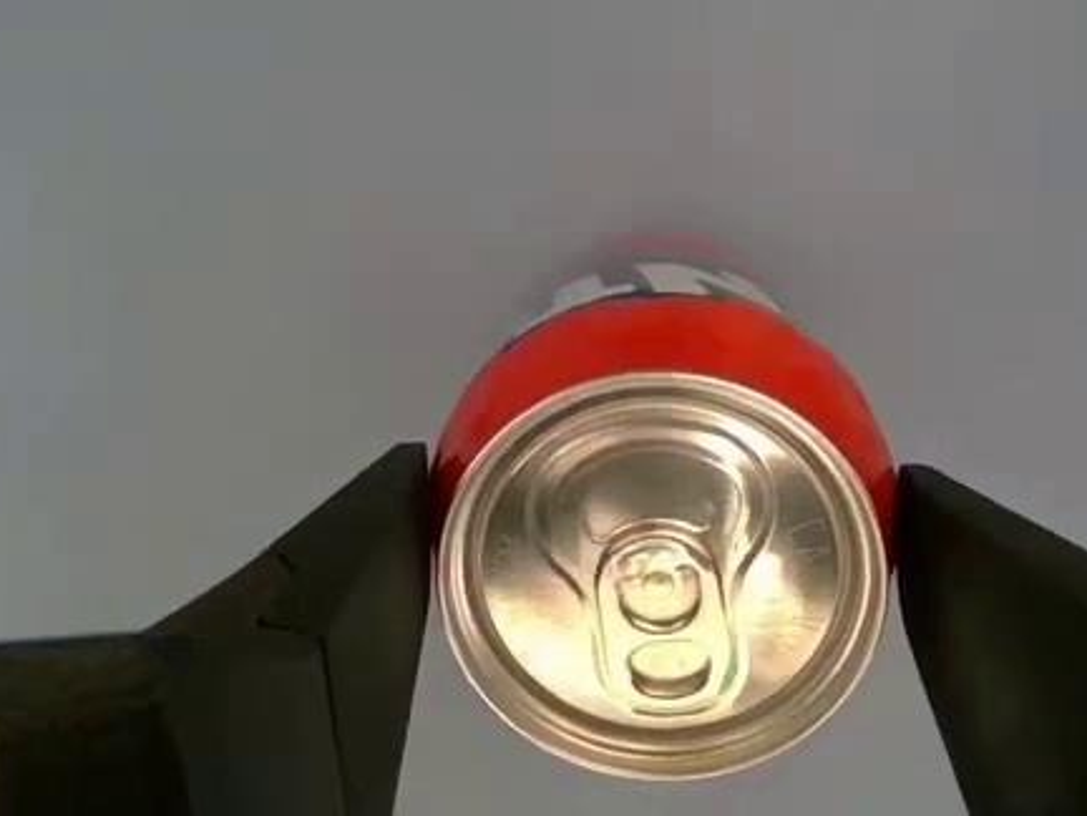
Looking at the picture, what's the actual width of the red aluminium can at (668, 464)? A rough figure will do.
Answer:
approx. 2 inches
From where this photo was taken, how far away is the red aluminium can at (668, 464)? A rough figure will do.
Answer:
approx. 4 inches
